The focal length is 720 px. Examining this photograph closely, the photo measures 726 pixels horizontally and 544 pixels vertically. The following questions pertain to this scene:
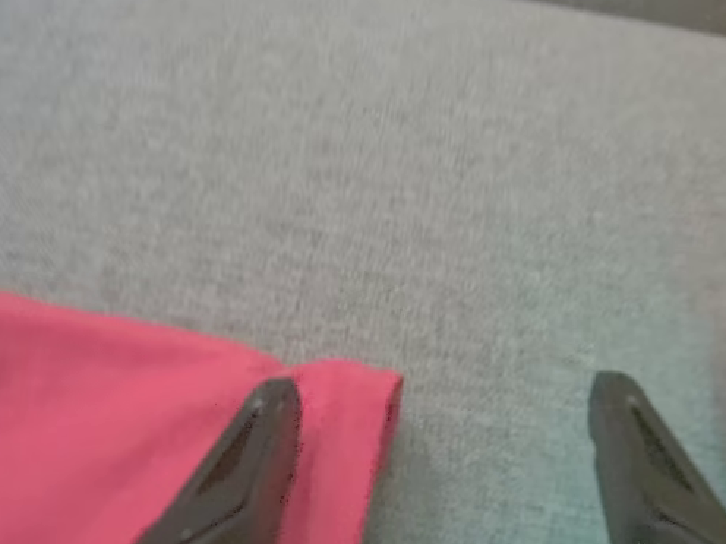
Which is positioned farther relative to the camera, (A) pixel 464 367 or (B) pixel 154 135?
(B) pixel 154 135

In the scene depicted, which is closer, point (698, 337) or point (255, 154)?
point (698, 337)

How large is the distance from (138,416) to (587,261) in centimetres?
9.0

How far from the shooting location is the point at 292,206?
149 mm

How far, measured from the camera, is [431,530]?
111mm

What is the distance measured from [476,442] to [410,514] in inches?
0.67

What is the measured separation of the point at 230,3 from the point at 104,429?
5.02 inches

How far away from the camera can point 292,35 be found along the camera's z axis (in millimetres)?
189

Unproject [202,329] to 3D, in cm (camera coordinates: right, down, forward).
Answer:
(-2.8, 1.0, 13.0)

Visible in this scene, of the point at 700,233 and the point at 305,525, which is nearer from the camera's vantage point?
the point at 305,525

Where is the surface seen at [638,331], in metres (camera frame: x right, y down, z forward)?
(0.054, 0.011, 0.135)

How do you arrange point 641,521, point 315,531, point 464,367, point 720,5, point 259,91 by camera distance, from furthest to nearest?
point 720,5, point 259,91, point 464,367, point 315,531, point 641,521

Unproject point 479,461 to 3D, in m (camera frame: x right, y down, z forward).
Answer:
(0.020, 0.032, 0.118)

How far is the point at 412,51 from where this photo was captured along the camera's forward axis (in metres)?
0.189

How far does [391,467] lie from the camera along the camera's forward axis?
0.117 metres

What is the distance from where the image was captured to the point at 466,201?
15.4 cm

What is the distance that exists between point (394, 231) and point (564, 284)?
36mm

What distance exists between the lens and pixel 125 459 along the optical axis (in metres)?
0.109

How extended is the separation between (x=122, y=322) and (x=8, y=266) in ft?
0.088

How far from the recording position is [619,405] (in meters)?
0.095

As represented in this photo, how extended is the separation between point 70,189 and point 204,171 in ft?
0.084

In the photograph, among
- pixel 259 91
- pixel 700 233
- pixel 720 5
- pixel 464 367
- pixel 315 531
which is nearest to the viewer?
pixel 315 531

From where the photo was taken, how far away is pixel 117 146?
15.7 centimetres
